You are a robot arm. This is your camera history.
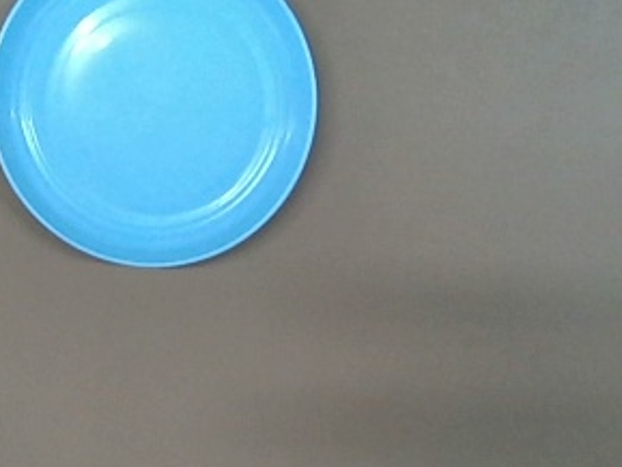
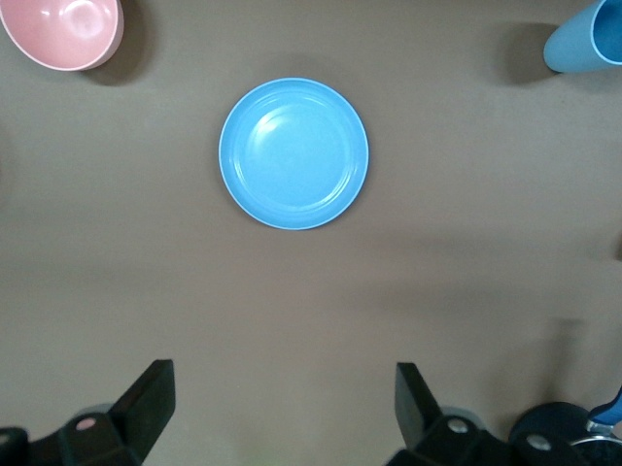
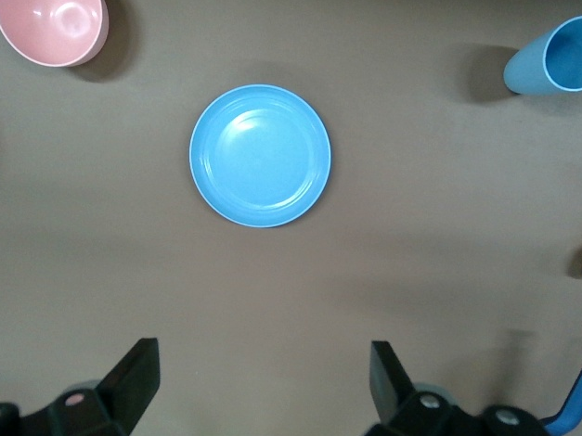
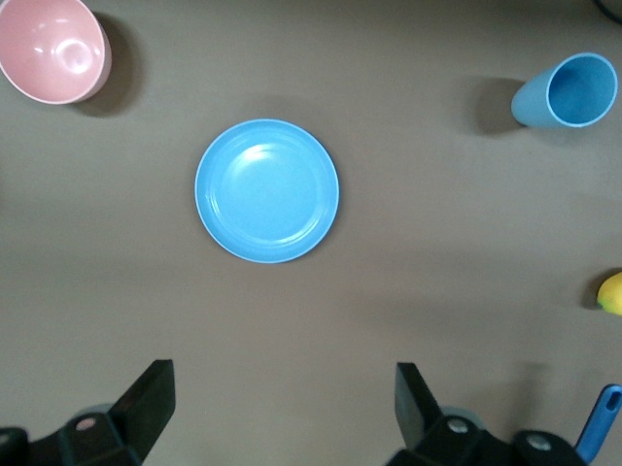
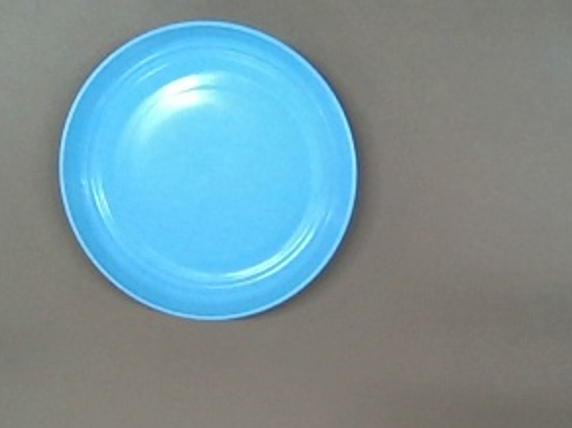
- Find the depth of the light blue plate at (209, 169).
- 52.7 centimeters
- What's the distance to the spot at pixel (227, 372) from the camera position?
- 55.0 centimeters
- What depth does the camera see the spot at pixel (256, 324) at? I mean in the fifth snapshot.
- 54.5 centimeters
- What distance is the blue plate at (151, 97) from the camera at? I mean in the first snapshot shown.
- 51.1 centimeters
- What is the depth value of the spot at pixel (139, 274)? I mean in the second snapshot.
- 55.6 centimeters
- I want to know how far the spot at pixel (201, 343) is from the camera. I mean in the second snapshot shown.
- 58.1 centimeters
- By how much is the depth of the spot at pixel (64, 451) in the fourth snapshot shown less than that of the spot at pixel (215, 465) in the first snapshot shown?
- 46.7 centimeters
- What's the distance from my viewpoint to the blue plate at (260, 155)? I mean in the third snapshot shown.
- 51.7 centimeters
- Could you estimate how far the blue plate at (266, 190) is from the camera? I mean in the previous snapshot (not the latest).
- 53.2 centimeters
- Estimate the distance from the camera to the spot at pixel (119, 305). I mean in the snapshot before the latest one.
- 57.3 centimeters
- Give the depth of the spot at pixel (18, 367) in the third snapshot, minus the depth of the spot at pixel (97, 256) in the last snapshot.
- 8.1 centimeters
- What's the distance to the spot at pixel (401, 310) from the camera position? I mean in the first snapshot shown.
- 56.4 centimeters
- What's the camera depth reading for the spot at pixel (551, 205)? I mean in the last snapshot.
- 52.7 centimeters
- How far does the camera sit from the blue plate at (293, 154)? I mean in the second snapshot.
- 51.2 centimeters
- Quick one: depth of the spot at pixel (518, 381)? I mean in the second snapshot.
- 59.9 centimeters
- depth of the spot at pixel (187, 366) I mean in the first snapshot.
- 54.9 centimeters
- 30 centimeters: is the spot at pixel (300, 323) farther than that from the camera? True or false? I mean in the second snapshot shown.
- true
